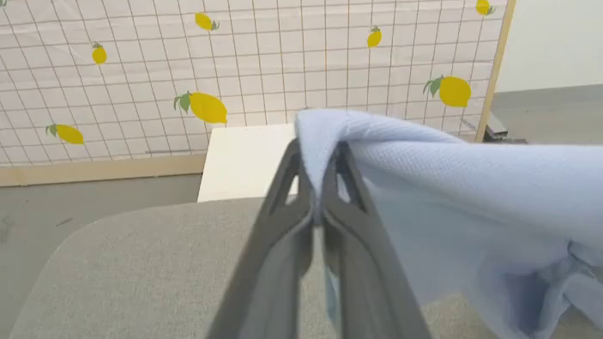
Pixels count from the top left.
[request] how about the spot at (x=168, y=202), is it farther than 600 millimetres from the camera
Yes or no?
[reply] yes
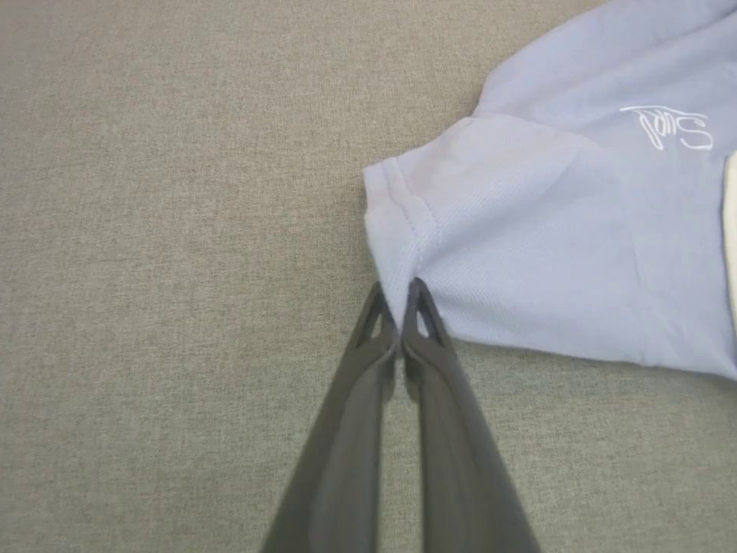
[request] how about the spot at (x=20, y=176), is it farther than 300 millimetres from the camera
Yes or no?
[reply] no
